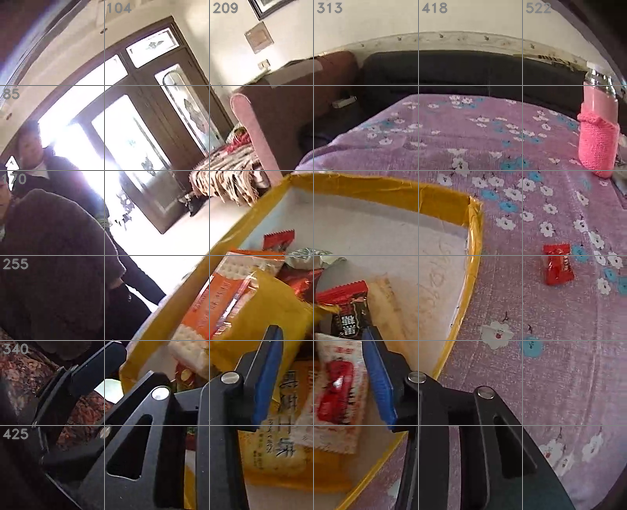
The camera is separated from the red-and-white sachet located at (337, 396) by 4.8in.
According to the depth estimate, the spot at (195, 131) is 93.9in from the camera.
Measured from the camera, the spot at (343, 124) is 46.3in away.
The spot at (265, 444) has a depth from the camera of 4.8in.
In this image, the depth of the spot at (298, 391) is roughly 5.5in.
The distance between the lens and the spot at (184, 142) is 91.4in.
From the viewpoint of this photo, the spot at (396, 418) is 2.5in away.
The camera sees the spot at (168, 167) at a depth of 90.8in.
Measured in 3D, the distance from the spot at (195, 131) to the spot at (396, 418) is 131.5in.
